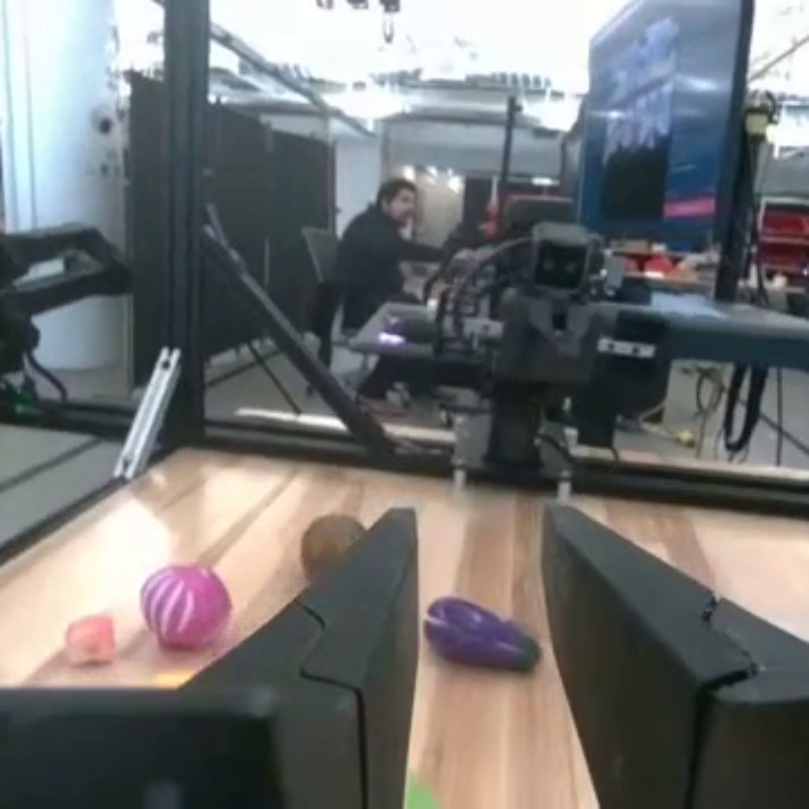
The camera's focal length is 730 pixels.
Swinging the camera to the right, is the magenta white-striped ball lost from view earlier or later than the middle of the current shot? Answer: Earlier.
Suppose a toy car drives from the magenta white-striped ball straight to the photo's left side. Does it have to cross the middle of the photo? Answer: No.
